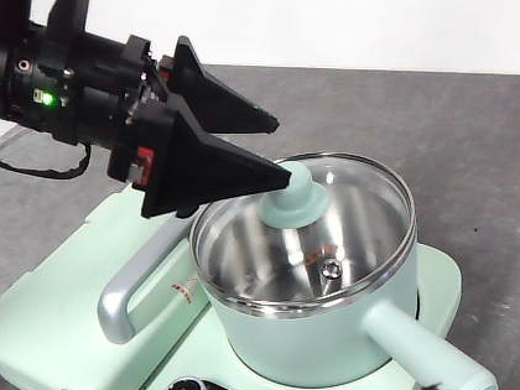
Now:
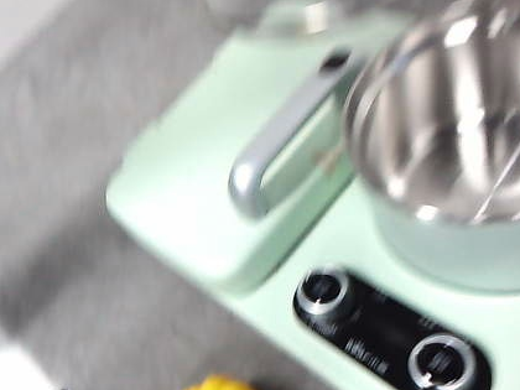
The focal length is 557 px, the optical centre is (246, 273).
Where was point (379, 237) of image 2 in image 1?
[232, 352]
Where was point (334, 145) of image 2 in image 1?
[191, 277]
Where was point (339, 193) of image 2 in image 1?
[197, 320]
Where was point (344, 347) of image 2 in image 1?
out of view
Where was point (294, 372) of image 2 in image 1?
out of view
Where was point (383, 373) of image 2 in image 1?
out of view
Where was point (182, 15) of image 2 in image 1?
[59, 191]
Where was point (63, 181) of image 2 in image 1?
out of view
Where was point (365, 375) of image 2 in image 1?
out of view
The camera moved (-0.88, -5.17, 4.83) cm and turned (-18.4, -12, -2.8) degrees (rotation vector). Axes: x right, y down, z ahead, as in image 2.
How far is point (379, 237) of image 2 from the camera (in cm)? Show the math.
Same point in image 1: (232, 352)
Lens distortion: small
Without the rotation = (232, 352) rotated by (18.4, 12, 2.8) degrees = (352, 173)
Parallax in y = 173 - 237 = -64 px
Pixels from centre = 173 - 273 = -100 px
Depth = (focal length * move down - pixels from centre * move ahead) / parallax = (557 * (-5.17) - (-100) * 4.83) / (-64) = (-2879.69 - (-483)) / (-64) = -2396.69 / (-64) = 37.4 cm
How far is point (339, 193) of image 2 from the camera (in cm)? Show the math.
Same point in image 1: (197, 320)
Lens distortion: small
Without the rotation = (197, 320) rotated by (18.4, 12, 2.8) degrees = (318, 138)
Parallax in y = 138 - 193 = -55 px
Pixels from centre = 138 - 273 = -135 px
Depth = (focal length * move down - pixels from centre * move ahead) / parallax = (557 * (-5.17) - (-135) * 4.83) / (-55) = (-2879.69 - (-652.05)) / (-55) = -2227.64 / (-55) = 40.5 cm
